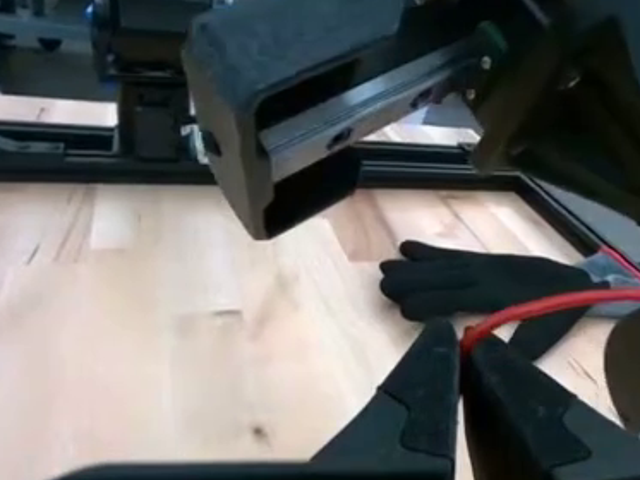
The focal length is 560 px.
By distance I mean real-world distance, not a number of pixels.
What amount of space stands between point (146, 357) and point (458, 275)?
0.706ft

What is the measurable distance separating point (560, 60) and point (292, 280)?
1.036ft

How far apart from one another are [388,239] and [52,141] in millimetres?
296

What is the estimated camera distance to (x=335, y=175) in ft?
0.434

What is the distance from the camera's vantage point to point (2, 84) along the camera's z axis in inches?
88.67

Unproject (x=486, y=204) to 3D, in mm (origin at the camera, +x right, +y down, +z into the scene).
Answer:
(171, -36, 549)

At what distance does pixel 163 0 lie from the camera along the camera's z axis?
16.14 inches

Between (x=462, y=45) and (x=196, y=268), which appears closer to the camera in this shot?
(x=462, y=45)

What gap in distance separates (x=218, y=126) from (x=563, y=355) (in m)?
0.342

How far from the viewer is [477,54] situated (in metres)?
0.109

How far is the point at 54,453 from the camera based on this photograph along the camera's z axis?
26.7cm

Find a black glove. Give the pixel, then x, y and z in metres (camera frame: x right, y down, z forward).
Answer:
(476, 275), at (0.118, 0.027, 0.405)

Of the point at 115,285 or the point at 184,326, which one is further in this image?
the point at 115,285

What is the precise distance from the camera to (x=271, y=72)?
0.080 m

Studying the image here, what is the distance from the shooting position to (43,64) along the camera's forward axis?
2528 millimetres

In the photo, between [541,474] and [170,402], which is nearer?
[541,474]

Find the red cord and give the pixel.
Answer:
(495, 324)

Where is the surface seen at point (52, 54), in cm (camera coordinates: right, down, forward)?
(-114.9, -81.3, 264.0)

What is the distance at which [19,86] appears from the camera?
90.05 inches
